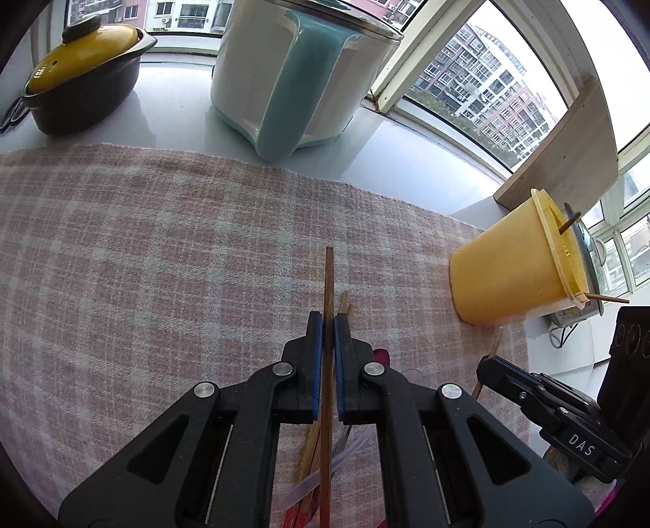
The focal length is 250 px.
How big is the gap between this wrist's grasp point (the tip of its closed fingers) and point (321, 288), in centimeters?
6.4

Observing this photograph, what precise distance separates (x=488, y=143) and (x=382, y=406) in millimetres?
665

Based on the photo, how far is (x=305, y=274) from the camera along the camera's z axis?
19.3 centimetres

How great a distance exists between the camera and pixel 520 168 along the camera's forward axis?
1.286 feet

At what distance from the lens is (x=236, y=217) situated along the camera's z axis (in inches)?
7.36

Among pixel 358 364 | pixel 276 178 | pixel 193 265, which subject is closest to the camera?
pixel 358 364

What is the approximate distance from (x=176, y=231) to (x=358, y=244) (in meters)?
0.156

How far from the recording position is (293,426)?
0.142 metres

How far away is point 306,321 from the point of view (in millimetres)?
178

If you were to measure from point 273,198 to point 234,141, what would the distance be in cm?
8.0

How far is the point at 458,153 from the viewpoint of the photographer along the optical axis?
1.514 feet

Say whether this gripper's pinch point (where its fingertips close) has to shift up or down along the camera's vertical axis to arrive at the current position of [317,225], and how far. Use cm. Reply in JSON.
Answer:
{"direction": "up", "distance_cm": 6.2}

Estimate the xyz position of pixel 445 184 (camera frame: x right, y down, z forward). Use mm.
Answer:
(194, -117, 362)

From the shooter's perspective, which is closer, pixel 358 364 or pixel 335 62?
pixel 358 364

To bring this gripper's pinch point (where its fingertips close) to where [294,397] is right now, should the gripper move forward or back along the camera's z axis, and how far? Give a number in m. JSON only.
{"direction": "back", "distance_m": 0.061}

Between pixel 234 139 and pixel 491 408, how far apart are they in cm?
42.9

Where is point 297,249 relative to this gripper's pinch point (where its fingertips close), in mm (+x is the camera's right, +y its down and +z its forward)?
(-23, -40, 68)

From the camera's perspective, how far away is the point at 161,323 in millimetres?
133

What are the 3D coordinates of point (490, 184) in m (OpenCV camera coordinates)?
(0.390, -0.171, 0.485)

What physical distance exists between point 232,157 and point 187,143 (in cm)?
5.0

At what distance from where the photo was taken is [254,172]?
0.211 meters

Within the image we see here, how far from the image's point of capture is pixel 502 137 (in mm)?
464

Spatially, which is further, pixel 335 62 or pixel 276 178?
pixel 276 178

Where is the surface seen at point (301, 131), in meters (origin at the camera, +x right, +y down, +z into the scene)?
(-0.018, -0.092, 0.167)

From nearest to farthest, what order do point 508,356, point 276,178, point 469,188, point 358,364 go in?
point 358,364 → point 276,178 → point 508,356 → point 469,188

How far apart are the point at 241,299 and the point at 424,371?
0.565 feet

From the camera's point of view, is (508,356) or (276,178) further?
(508,356)
